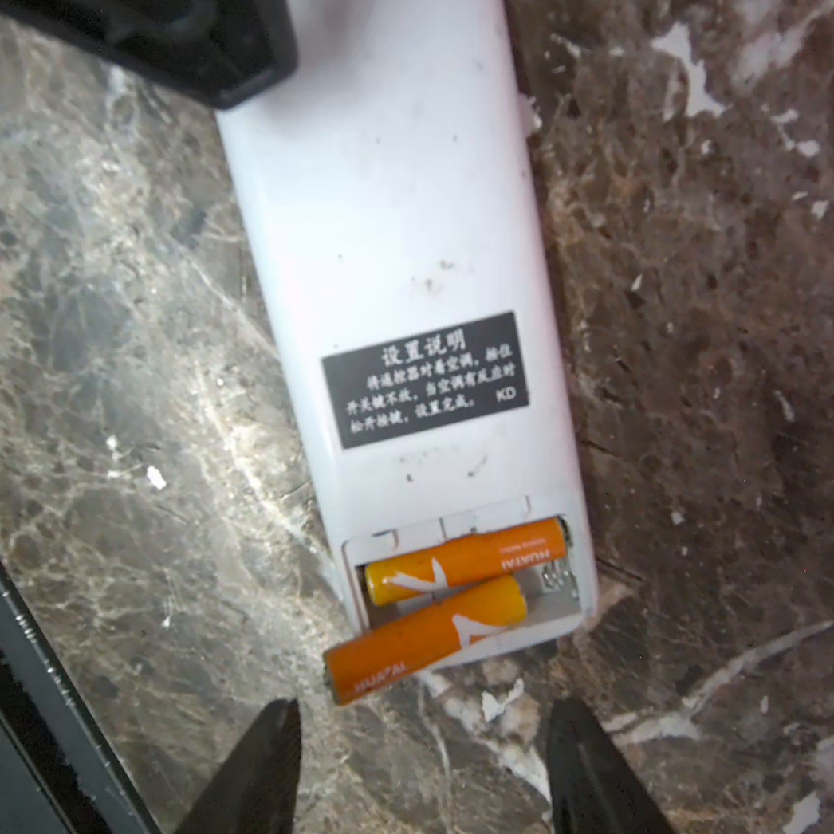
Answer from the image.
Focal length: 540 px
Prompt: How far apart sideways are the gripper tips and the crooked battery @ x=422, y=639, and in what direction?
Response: Right: 2 millimetres.

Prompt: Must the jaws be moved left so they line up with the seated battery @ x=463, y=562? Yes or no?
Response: No.

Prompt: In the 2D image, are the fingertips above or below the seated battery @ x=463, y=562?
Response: Below.

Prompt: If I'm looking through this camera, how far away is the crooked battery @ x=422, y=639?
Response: 107 millimetres.

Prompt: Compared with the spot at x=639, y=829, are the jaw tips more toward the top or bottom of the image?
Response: Top.

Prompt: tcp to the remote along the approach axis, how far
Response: 40 millimetres.

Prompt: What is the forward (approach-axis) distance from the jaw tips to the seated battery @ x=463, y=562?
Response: 24 millimetres.

